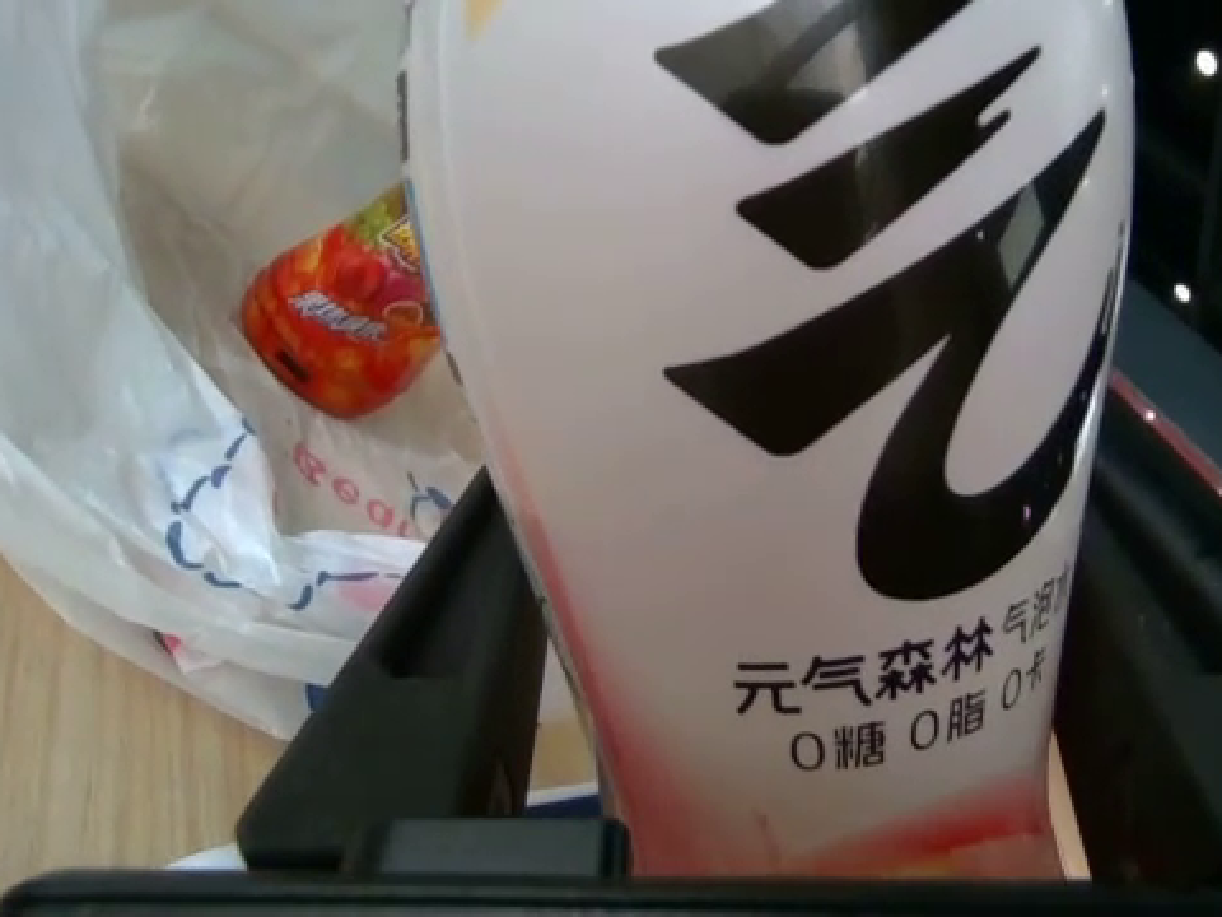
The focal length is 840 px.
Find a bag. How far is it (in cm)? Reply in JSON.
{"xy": [151, 136], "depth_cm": 29.6}
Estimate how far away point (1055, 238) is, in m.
0.062
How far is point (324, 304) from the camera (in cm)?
29.7
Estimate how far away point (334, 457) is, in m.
0.302
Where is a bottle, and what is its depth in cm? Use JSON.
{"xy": [772, 202], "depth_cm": 5.6}
